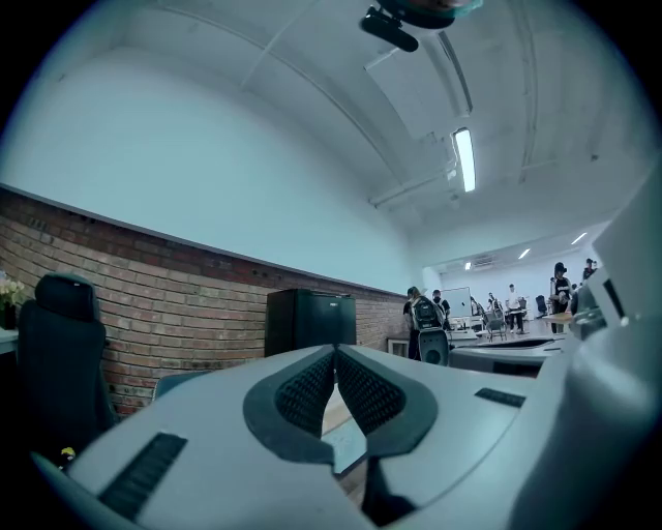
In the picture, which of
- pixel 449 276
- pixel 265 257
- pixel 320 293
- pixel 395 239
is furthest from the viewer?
pixel 449 276

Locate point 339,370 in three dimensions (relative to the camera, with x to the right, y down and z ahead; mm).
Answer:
(5, 73, 100)

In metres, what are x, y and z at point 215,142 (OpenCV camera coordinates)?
(-0.809, -0.862, 0.752)

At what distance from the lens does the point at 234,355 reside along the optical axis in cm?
77.9

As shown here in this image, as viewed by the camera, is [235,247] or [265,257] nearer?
[235,247]

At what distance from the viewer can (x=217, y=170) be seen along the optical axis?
76.8 centimetres

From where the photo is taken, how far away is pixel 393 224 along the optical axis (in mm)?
2876

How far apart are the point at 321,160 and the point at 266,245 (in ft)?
4.23

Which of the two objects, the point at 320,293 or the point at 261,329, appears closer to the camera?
the point at 320,293

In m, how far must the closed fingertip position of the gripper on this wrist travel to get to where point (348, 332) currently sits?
0.81

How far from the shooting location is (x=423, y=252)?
3.17 m

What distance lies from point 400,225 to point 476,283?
3.09m

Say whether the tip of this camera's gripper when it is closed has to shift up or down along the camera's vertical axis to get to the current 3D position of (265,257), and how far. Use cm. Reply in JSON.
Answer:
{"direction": "up", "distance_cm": 11.7}

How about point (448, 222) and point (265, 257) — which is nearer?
point (265, 257)

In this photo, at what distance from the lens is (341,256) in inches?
60.00

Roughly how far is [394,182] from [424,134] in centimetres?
115.7

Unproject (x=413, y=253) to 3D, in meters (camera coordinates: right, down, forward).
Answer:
(1.811, -0.323, 3.318)

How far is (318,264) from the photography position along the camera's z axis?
1.28 m

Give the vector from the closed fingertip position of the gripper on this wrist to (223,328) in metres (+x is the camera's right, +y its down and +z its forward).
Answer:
(-0.651, 0.308, 0.668)

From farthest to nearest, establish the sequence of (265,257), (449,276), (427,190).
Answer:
(449,276), (427,190), (265,257)

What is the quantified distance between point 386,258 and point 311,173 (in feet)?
5.16

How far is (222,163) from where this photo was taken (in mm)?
794

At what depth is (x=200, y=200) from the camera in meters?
0.69

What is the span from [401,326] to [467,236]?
86.15 inches

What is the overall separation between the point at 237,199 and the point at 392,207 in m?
2.74

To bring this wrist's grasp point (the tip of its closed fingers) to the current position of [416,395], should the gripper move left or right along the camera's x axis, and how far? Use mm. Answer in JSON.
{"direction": "right", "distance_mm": 26}

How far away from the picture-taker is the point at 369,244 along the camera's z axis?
1.99 metres
